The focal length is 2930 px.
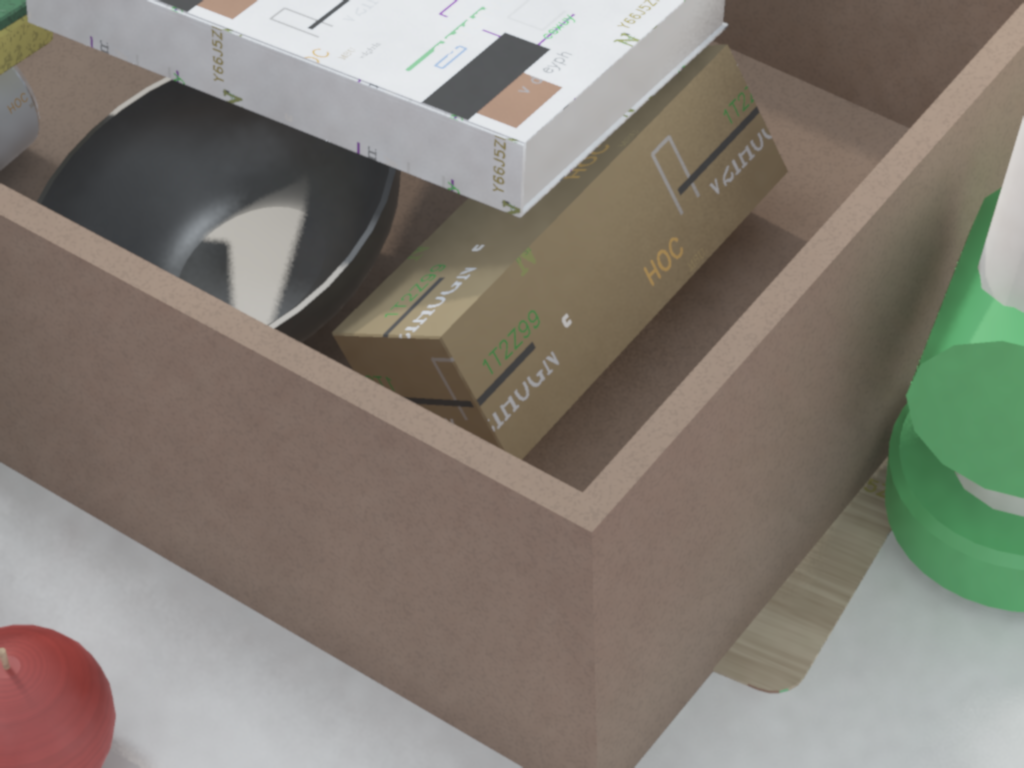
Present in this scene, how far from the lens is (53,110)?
4.543ft

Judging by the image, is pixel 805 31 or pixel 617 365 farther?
pixel 805 31

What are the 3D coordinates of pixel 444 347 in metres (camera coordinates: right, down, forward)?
(-0.027, -0.014, 1.158)

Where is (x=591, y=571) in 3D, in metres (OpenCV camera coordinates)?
(0.027, 0.064, 1.007)

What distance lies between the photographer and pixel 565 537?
100.3 cm

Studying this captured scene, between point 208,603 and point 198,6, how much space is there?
0.245 m

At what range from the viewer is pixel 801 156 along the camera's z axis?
4.418 ft

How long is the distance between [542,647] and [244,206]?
0.333 metres

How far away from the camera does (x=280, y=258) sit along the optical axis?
1285 mm

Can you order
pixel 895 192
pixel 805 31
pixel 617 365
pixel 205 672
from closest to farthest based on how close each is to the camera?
1. pixel 895 192
2. pixel 205 672
3. pixel 617 365
4. pixel 805 31

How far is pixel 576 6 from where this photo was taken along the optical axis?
1.214 metres

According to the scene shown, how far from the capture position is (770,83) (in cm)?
138.0

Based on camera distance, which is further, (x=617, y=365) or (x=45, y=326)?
(x=617, y=365)

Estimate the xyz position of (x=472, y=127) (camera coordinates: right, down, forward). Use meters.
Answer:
(-0.015, -0.100, 1.147)

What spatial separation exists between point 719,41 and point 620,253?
8.41 inches

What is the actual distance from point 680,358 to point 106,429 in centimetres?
25.7

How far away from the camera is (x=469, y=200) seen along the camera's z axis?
1251 millimetres

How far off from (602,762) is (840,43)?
1.334ft

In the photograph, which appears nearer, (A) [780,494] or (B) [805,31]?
(A) [780,494]

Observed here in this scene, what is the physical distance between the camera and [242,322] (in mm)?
1061

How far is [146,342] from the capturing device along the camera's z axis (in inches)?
43.17

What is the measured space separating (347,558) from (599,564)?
137 mm

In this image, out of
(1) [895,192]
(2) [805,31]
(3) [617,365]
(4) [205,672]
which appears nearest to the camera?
(1) [895,192]
